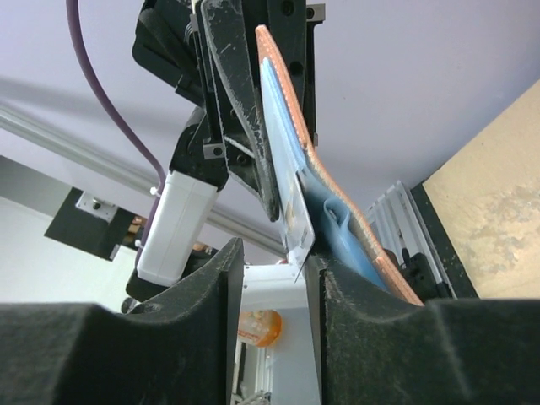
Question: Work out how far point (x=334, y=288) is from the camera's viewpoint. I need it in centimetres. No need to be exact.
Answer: The camera is 9 centimetres from point (x=334, y=288).

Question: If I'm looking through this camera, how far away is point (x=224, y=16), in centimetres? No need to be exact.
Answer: It's roughly 17 centimetres from the lens.

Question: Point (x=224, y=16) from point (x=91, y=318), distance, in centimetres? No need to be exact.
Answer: ~18 centimetres

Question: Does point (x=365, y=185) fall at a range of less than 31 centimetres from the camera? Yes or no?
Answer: no

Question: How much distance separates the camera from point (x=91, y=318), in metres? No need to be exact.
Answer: Approximately 0.04 metres.

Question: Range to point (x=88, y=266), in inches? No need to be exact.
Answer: Its depth is about 104 inches.

